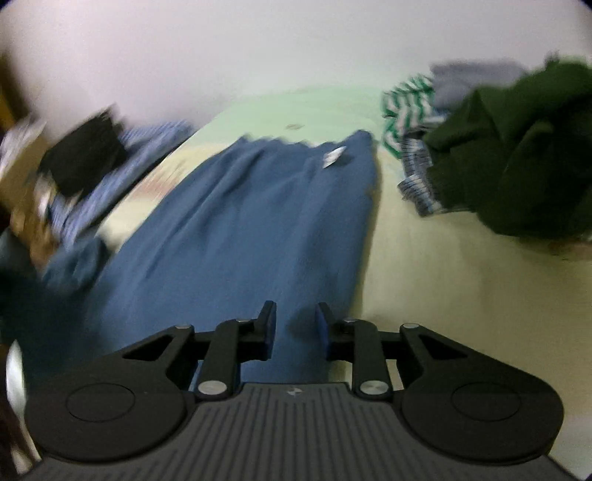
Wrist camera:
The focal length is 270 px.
Which lies at a shorter distance from the camera: the point at 169,241 or the point at 305,325?

the point at 305,325

Which lies at a shorter distance from the camera: the point at 133,222 or the point at 413,147?

the point at 413,147

Which lies at a shorter distance from the camera: the point at 310,24 or the point at 69,308?

the point at 69,308

Tell me how far into the scene the point at 357,275 sits, measured from the camera.

22.7 centimeters

